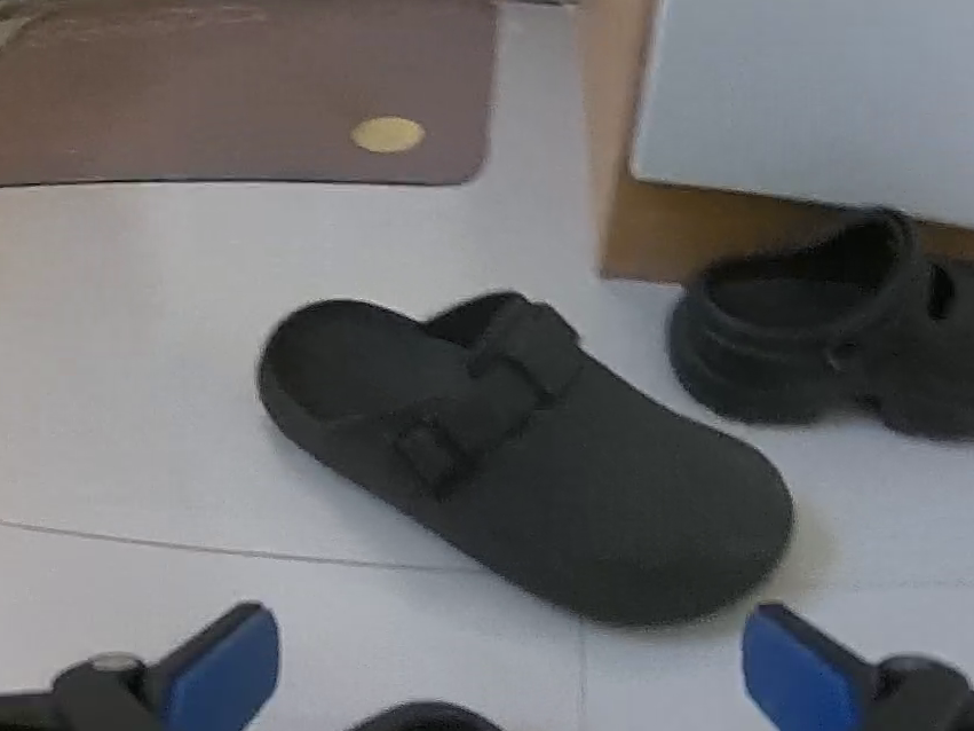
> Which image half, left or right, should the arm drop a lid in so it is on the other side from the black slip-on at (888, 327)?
Left
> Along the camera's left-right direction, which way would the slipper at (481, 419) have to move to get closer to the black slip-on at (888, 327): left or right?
Right
